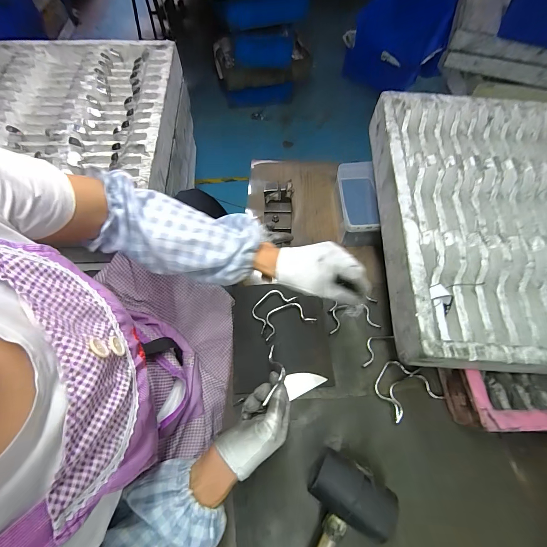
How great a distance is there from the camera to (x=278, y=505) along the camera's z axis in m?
0.433

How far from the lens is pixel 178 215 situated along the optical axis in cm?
37.5

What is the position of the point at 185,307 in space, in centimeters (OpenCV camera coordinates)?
(-18.6, 7.2, 59.7)

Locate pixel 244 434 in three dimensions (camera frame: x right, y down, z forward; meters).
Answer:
(-0.037, 0.200, 0.352)

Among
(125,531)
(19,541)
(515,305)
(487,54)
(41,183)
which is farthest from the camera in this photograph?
(487,54)

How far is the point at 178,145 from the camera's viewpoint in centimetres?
76.4

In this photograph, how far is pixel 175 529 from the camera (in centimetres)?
30.0

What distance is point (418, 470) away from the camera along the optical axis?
45.7cm

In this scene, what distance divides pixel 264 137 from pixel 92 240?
75.20 inches

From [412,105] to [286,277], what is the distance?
1.613 feet

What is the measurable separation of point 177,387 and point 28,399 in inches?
12.57

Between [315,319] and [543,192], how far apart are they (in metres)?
0.477

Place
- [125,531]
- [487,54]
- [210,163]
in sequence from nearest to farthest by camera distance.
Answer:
1. [125,531]
2. [487,54]
3. [210,163]

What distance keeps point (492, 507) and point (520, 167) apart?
0.578 metres

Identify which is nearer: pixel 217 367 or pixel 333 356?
pixel 333 356

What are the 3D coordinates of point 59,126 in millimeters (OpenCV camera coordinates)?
(-461, -317, 611)

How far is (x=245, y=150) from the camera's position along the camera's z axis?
2070 millimetres

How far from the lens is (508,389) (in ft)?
1.497

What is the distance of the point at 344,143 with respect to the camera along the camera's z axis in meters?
2.035

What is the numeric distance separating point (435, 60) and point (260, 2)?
1372 millimetres

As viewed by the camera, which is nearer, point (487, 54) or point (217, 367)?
point (217, 367)

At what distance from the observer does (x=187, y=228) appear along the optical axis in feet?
1.219

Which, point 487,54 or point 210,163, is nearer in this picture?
point 487,54
